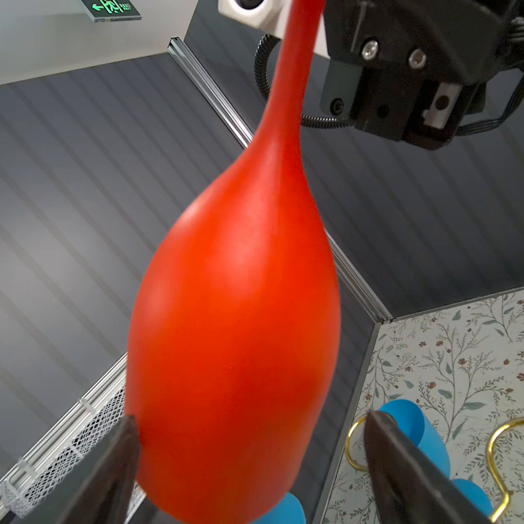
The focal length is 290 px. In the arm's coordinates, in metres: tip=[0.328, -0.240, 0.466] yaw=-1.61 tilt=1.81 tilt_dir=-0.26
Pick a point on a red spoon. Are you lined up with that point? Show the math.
Red spoon: pixel (236, 339)
Going straight down, the gripper lands at: (249, 432)
Error right in the image ≈ 0.020 m (measured in the arm's xy plane; from this camera angle, the point appears left of the landing spot)
Error up in the image ≈ -0.012 m (measured in the arm's xy plane; from this camera angle, the point appears above the landing spot)
Image right, in the arm's axes = (cos(yaw), sin(yaw)) = (cos(-1.61), sin(-1.61)) = (-0.039, -0.999)
Image up, in the arm's axes = (-sin(yaw), cos(yaw)) = (0.999, -0.039)
Move = error right * image right + error up * image up = 0.020 * (-0.039, -0.999) + (-0.012) * (0.999, -0.039) = (-0.013, -0.020) m
Target = tip + move = (0.328, -0.240) + (-0.013, -0.020) = (0.315, -0.260) m
Length of the move = sqrt((-0.013)^2 + (-0.020)^2) = 0.024 m
Lined up (within 0.02 m)? 0.024 >= 0.02, so no
